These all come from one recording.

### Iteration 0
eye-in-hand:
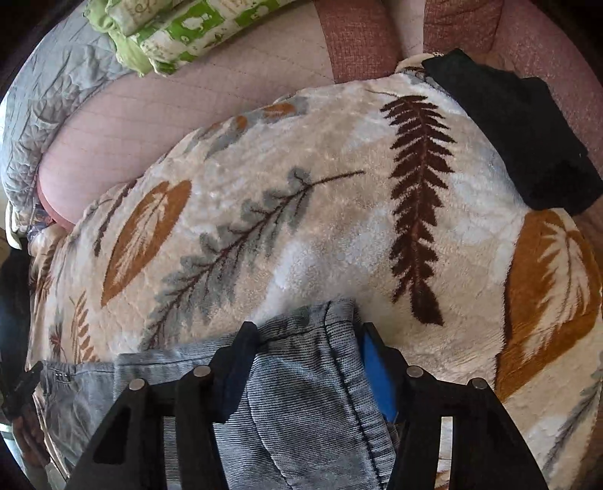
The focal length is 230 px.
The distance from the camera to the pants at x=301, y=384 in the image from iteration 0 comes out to 10 centimeters.

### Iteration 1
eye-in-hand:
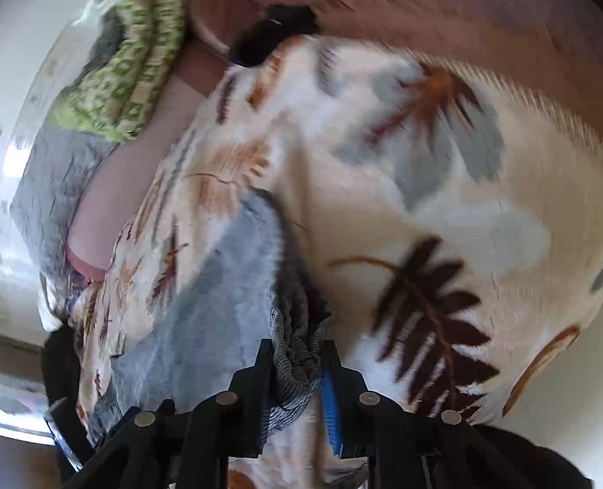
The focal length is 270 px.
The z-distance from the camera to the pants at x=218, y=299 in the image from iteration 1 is 23 centimeters.
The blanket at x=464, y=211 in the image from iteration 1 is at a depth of 14 centimeters.
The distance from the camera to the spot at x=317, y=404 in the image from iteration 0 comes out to 10 centimeters.
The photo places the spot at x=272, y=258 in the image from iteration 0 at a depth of 14 centimeters.
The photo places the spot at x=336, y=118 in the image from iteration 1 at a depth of 22 centimeters.
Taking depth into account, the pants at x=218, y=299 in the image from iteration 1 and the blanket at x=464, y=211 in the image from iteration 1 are 20 centimeters apart.
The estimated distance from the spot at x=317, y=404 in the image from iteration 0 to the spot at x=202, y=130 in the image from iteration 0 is 31 centimeters.
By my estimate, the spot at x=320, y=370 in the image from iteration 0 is 11 centimeters from the camera.
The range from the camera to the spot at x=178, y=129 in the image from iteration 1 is 57 centimeters.
